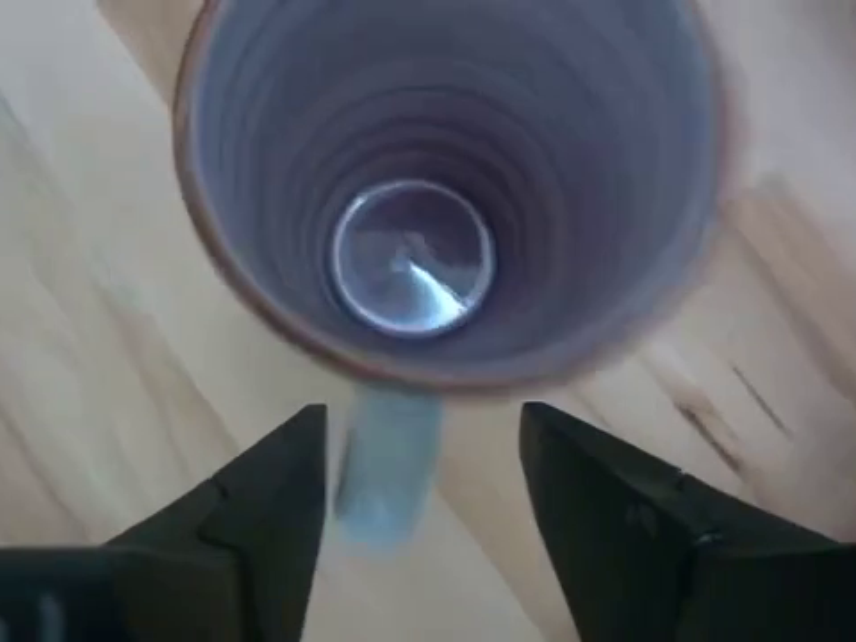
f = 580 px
<question>How far the fingers are from the handle located at [386, 460]?
[A] 4 centimetres
[B] 7 centimetres
[C] 13 centimetres
[D] 2 centimetres</question>
<answer>B</answer>
